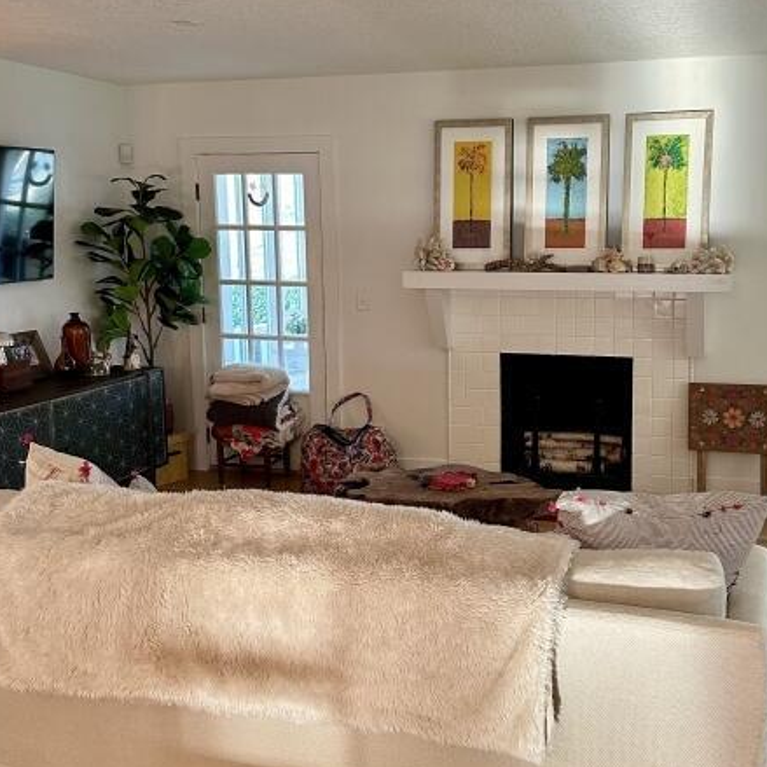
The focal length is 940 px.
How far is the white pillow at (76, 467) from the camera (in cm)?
251.6
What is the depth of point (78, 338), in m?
4.996
